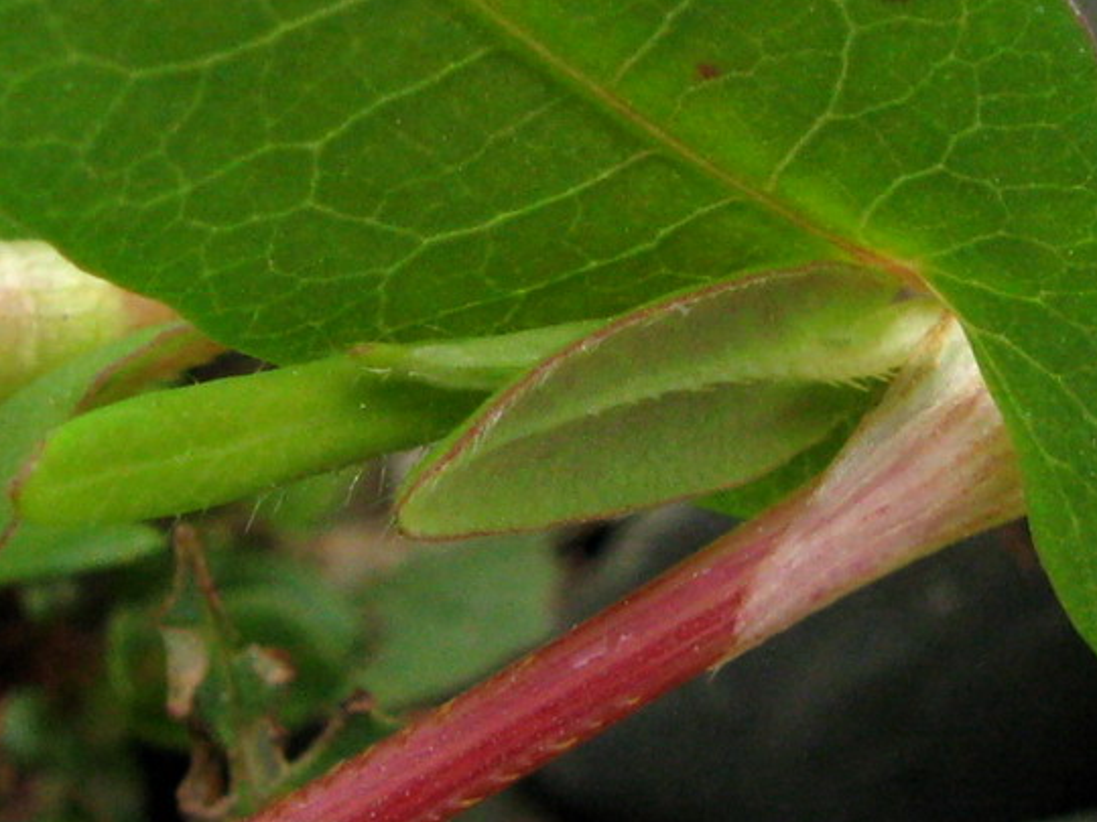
Question: How long is the narrow green leaf seen at 671,400?
A. 8.0 cm
B. 16.6 cm
C. 1.9 cm
D. 3.9 cm
Answer: C

Question: Planning a pinch grasp on the narrow green leaf seen at 671,400: how wide is it? Report lengths in cm.
Answer: 0.6 cm

Question: Say the depth of the narrow green leaf seen at 671,400.
A. 10.0 cm
B. 6.7 cm
Answer: A

